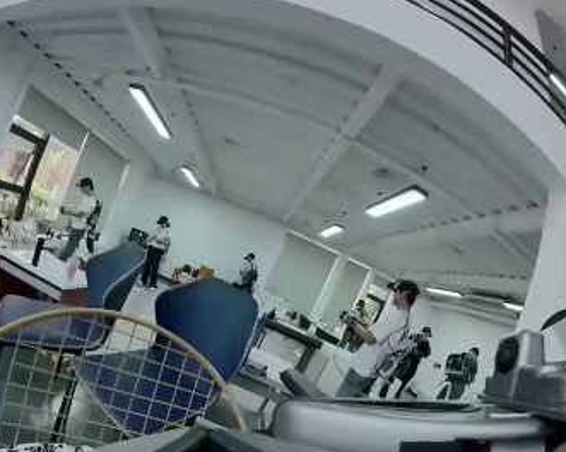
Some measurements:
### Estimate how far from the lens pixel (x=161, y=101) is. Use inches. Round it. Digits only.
123

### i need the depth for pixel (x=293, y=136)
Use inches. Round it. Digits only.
128

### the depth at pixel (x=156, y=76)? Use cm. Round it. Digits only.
235

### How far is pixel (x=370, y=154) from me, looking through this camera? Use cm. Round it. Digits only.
296

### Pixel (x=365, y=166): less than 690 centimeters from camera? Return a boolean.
True

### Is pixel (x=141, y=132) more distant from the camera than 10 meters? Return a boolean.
False

